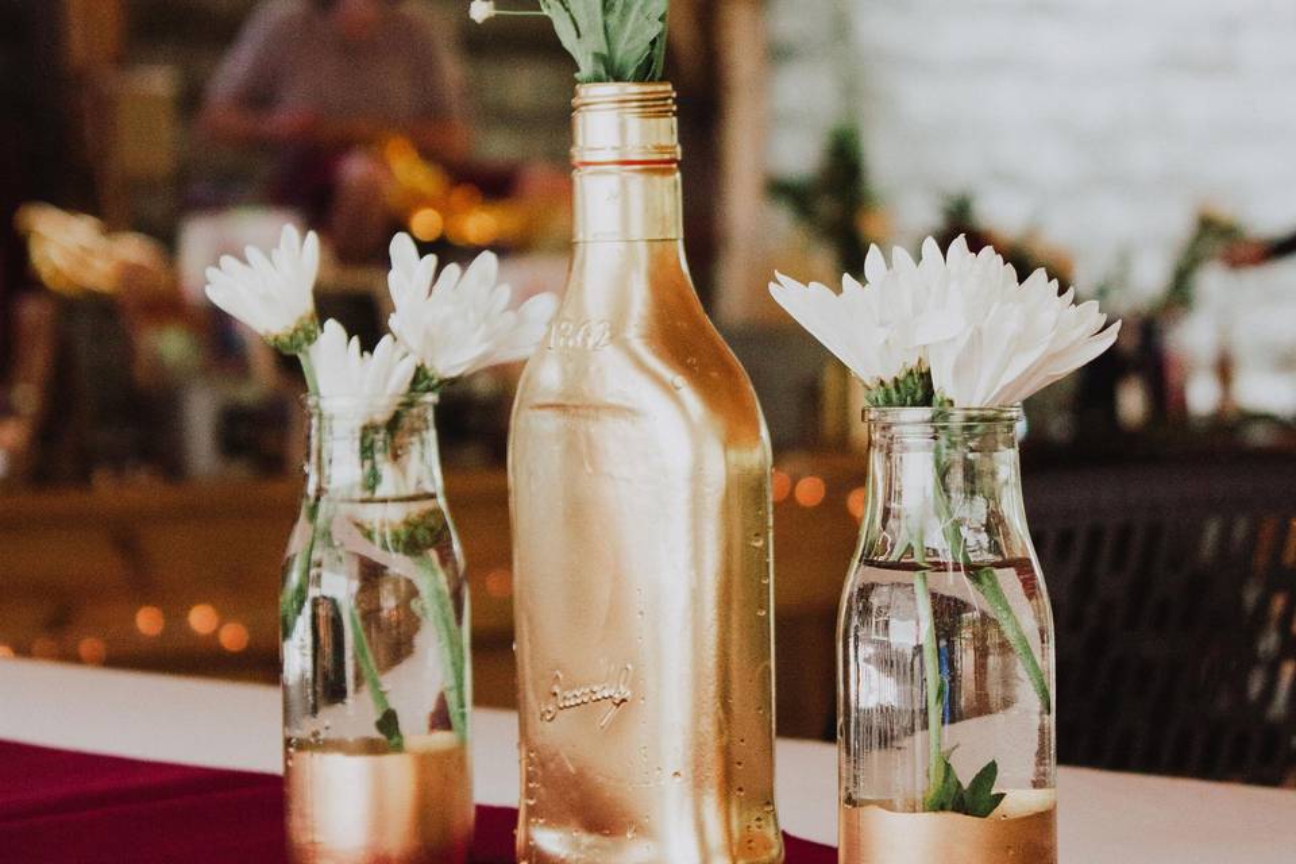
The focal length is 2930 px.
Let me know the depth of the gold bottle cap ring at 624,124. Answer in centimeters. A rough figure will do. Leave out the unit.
86
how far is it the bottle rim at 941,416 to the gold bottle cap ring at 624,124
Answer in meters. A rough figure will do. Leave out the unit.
0.13
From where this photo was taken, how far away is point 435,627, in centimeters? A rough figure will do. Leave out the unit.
89
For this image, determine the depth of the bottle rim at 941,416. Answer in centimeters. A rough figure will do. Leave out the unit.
81
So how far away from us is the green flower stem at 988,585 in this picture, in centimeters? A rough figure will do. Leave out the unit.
81
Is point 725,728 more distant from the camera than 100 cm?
no
